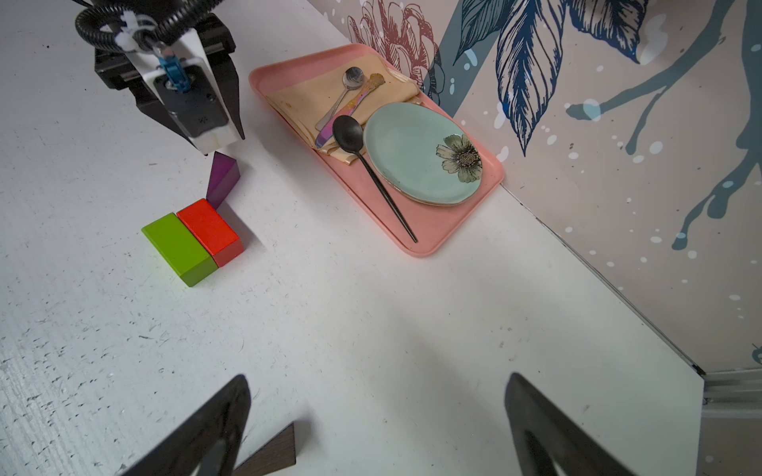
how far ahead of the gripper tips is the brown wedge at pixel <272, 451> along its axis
4.9 centimeters.
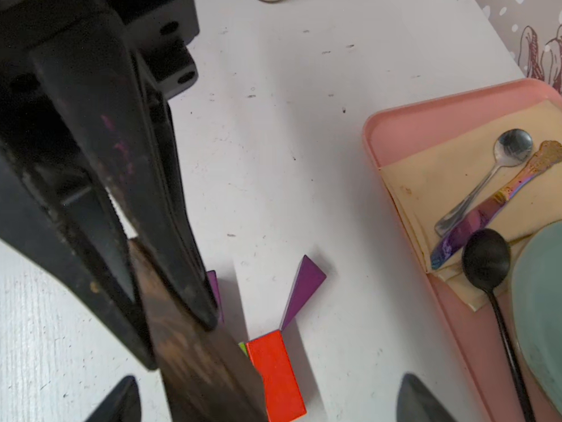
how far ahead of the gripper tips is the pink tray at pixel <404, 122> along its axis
36.1 centimeters.
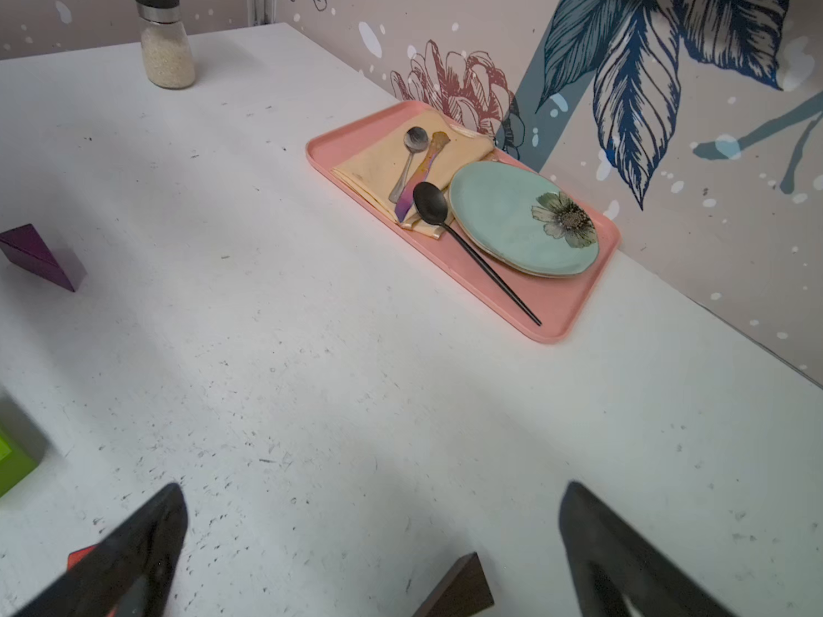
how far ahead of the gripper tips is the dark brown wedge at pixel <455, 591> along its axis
6.1 centimeters.
